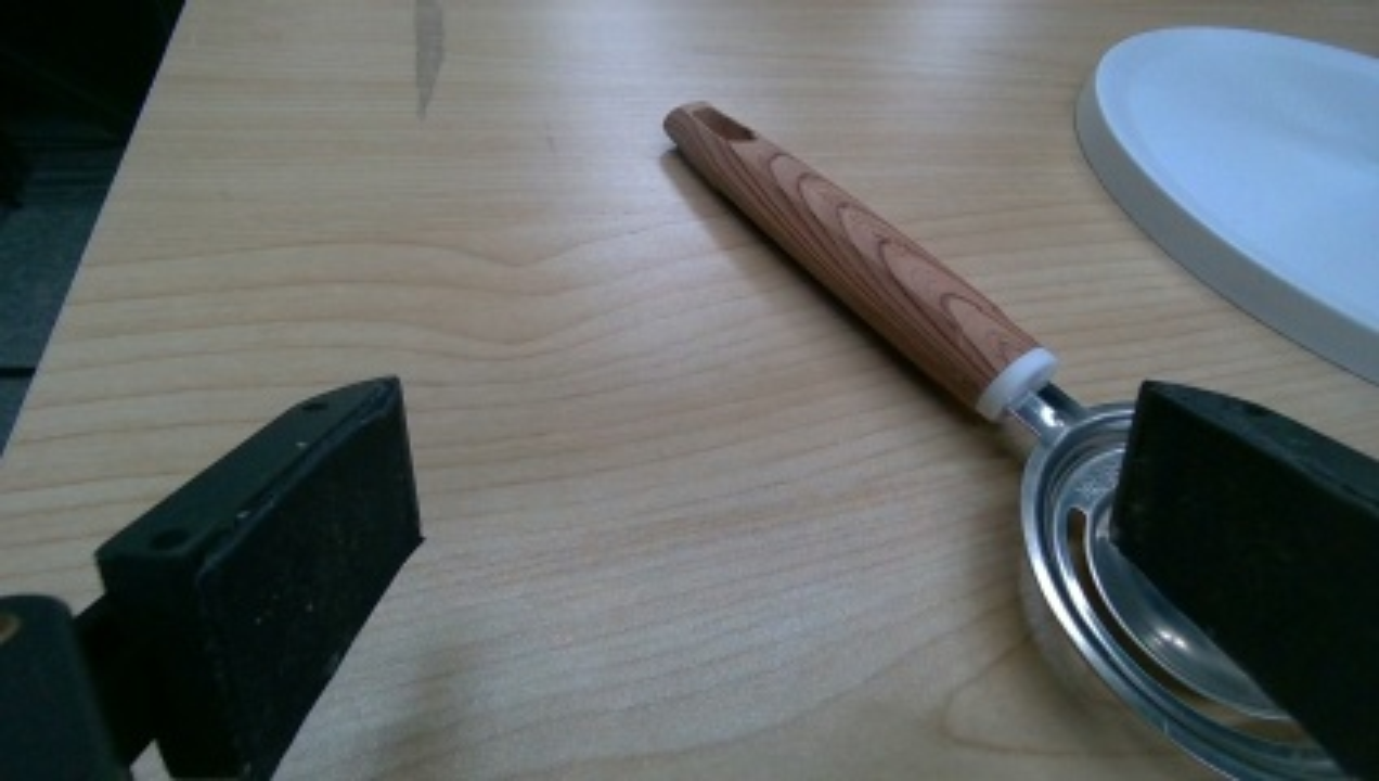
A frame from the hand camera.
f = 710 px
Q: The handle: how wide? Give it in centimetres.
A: The handle is approximately 1.9 cm in width.
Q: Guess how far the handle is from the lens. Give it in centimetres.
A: The camera is separated from the handle by 14.5 cm.
